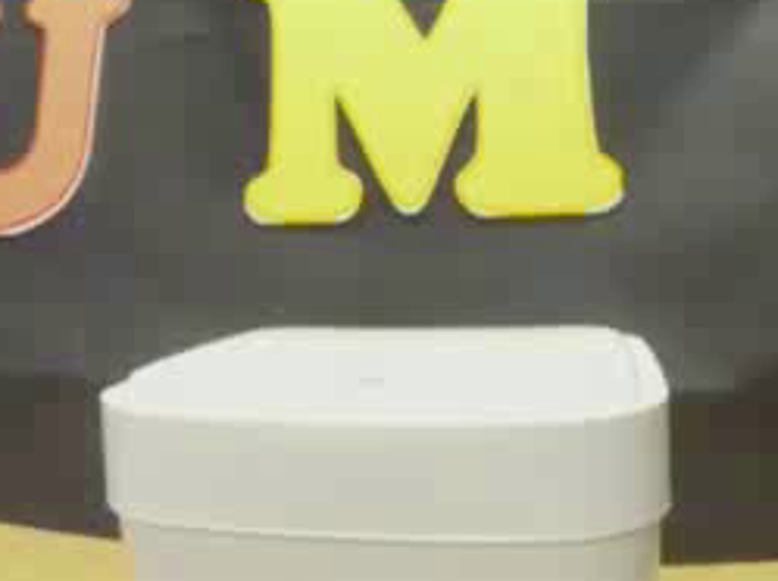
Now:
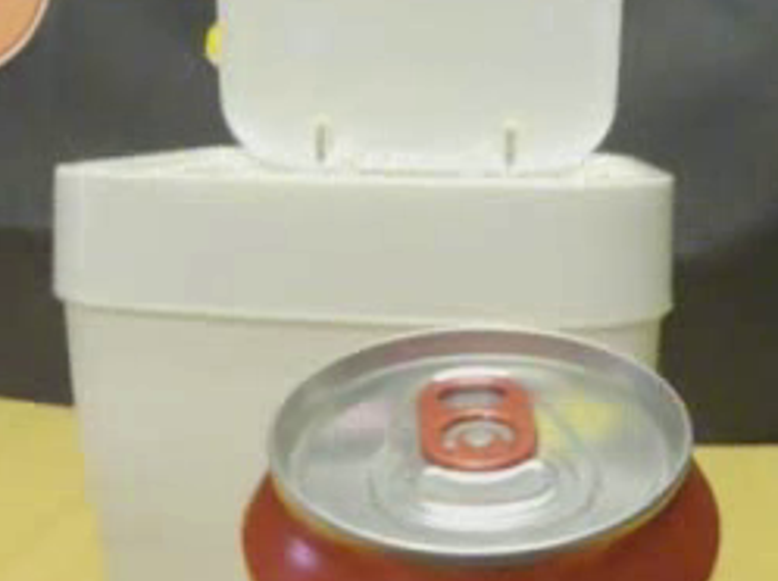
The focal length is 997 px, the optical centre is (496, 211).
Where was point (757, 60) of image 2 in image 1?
[777, 196]
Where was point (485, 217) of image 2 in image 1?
[497, 453]
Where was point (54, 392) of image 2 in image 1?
[116, 525]
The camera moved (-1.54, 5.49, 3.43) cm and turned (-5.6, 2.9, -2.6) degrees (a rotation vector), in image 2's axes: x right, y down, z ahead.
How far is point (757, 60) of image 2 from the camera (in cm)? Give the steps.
Match in image 1: (777, 196)
Lens distortion: too large to triangulate
Estimated depth ≈ 81.4 cm
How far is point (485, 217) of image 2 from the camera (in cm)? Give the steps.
Match in image 1: (497, 453)
Lens distortion: too large to triangulate
Estimated depth ≈ 28.2 cm
